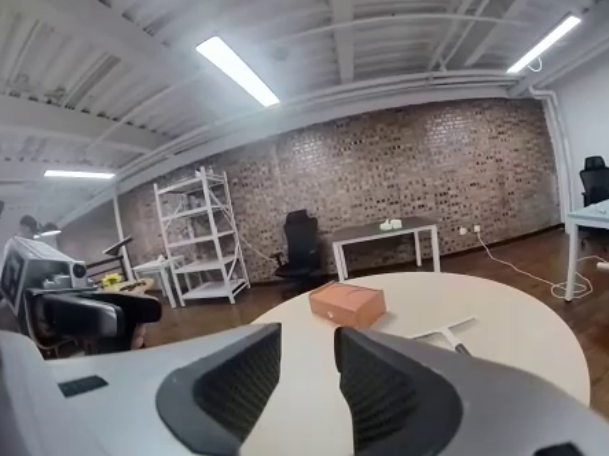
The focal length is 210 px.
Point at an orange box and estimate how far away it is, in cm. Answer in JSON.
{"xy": [349, 305], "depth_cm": 59.3}
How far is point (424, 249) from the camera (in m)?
2.852
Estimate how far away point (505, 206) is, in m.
2.650
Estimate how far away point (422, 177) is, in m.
2.779
